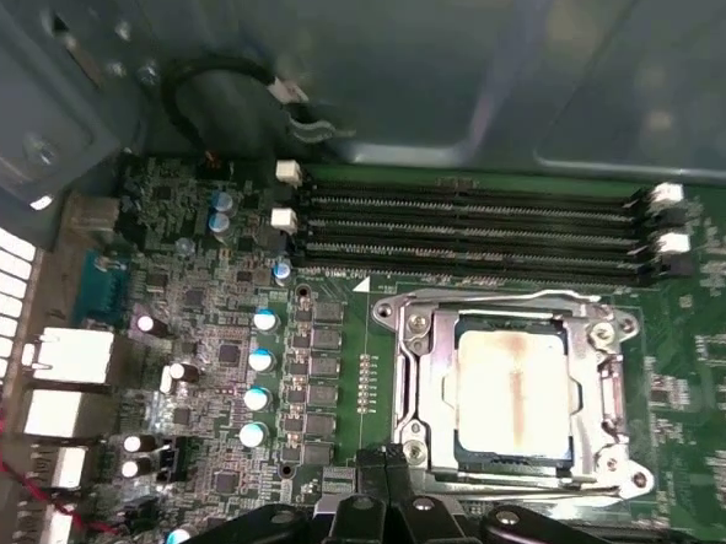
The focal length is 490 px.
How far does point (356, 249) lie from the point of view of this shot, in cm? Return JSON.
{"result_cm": 19.6}
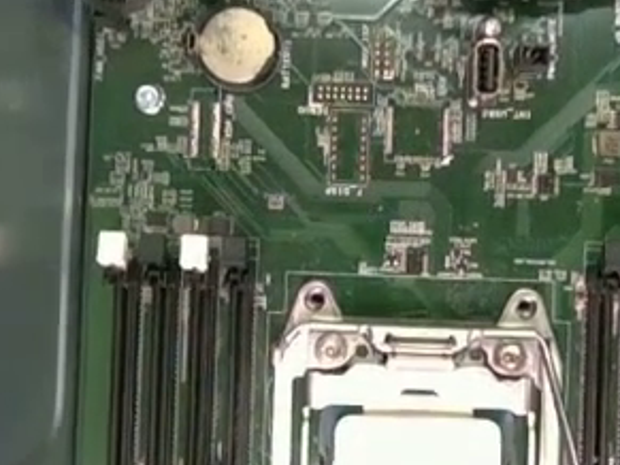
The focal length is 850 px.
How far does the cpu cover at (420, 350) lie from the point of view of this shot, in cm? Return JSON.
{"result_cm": 21.8}
